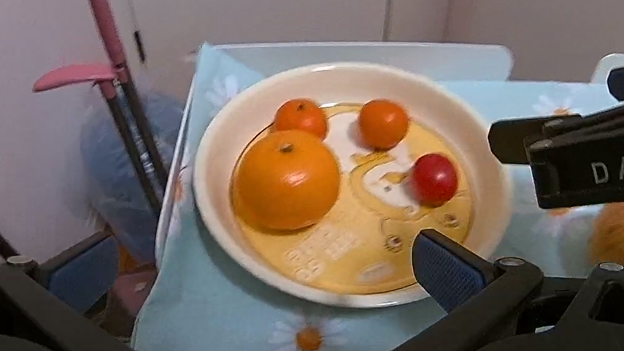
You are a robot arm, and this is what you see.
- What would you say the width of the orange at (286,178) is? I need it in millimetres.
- 62 millimetres.
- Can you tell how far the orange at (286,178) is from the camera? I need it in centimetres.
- 24.9 centimetres.
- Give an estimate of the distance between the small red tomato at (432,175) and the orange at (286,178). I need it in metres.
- 0.096 metres.
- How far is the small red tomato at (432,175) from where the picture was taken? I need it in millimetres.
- 273 millimetres.
